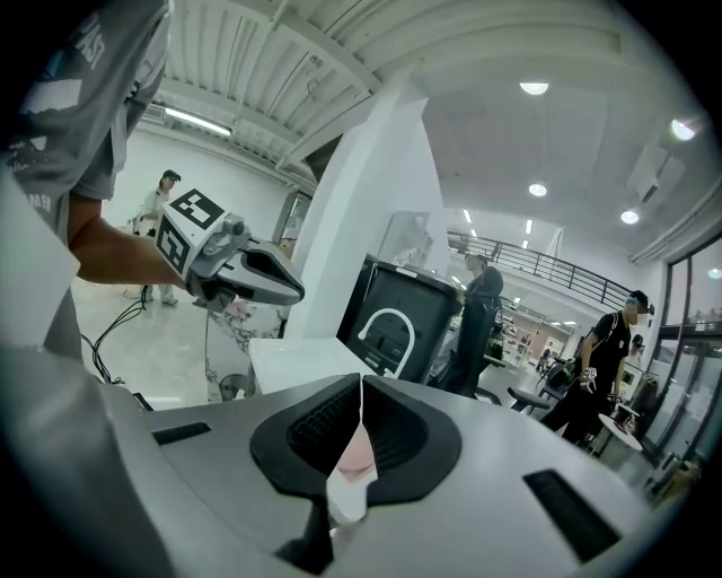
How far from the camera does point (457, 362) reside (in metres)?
0.83

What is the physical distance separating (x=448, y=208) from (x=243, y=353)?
6429 millimetres

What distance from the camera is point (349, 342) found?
1.18m

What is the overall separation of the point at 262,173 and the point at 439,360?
444.1cm

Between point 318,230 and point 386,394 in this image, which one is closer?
point 386,394

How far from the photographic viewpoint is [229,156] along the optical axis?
2.32 meters

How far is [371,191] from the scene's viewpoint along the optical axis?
0.82 meters

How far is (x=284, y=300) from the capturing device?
0.20m

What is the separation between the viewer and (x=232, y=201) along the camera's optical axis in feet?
9.24

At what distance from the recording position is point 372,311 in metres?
1.10

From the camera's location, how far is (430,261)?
323.9 centimetres

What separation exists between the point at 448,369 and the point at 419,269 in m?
0.61

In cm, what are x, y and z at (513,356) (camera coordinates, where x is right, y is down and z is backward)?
(483.9, 200.5, -411.6)

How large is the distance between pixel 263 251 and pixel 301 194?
8.382ft

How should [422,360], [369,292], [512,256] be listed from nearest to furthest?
[422,360] < [369,292] < [512,256]

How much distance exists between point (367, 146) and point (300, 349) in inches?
43.73

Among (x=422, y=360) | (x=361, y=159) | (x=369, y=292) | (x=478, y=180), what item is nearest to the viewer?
(x=361, y=159)

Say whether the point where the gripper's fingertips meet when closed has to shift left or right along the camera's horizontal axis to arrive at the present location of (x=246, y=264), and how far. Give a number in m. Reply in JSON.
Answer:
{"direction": "left", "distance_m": 0.129}

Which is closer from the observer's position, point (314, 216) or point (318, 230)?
point (318, 230)

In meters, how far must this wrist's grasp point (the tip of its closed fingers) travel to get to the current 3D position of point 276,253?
0.19

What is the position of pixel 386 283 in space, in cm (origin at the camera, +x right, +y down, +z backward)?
(16.4, -5.5, -106.7)

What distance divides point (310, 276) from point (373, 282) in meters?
0.43

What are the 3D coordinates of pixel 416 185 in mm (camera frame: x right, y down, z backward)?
(897, -1705, -2384)

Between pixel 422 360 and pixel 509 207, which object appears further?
pixel 509 207

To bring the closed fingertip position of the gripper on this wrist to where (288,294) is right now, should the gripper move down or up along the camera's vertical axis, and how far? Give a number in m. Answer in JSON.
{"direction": "up", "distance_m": 0.051}

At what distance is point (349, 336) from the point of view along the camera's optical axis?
1.20 metres

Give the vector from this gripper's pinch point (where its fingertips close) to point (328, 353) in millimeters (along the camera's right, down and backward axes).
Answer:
(-154, 259, -725)
